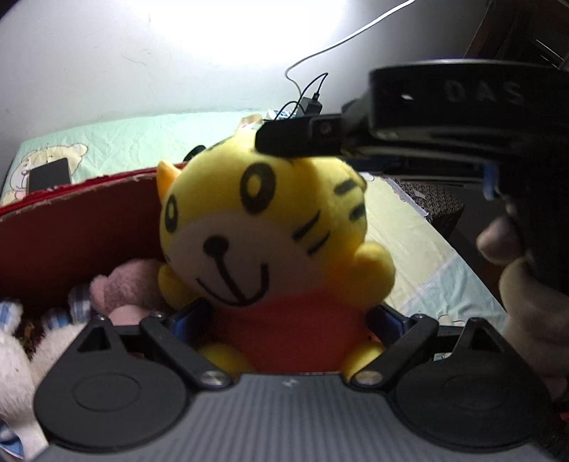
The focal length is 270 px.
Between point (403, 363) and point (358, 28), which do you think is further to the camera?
point (358, 28)

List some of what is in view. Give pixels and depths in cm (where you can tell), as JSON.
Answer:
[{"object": "red box", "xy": [71, 226], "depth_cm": 13.1}, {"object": "yellow tiger plush", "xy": [262, 241]}]

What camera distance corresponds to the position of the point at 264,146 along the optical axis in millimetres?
100

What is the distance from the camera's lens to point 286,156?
100 millimetres

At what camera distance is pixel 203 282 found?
4.40 inches

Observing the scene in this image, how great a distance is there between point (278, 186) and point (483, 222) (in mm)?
2884

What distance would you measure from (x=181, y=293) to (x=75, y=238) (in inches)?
3.81

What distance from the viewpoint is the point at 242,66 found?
51.6 cm

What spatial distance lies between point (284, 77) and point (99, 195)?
620 mm

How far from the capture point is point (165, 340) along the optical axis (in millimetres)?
76

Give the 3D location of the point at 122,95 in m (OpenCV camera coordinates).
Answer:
(-0.340, -0.283, 0.391)

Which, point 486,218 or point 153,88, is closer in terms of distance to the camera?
point 153,88

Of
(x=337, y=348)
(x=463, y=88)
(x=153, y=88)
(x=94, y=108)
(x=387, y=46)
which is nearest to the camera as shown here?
(x=463, y=88)

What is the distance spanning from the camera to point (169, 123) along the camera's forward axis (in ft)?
1.515

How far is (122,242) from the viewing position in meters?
0.171

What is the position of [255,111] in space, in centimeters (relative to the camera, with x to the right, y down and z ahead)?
(-9.7, -33.1, 63.7)

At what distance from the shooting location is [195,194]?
101mm

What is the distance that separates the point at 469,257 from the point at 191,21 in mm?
2664
